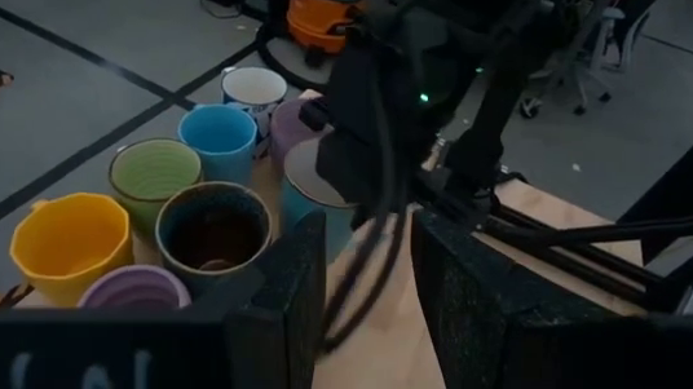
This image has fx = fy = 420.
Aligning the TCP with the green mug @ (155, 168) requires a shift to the left.
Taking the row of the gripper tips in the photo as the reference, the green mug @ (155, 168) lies above it.
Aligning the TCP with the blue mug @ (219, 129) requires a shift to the left.
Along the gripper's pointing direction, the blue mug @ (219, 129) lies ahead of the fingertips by 39.4 centimetres.
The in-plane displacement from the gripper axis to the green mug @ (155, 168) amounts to 20.2 centimetres to the left and 10.2 centimetres down.
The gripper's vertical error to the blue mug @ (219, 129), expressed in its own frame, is 8.3 centimetres down.
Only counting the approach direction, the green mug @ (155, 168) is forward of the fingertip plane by 31.1 centimetres.
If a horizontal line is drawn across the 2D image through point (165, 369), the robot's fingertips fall above it.
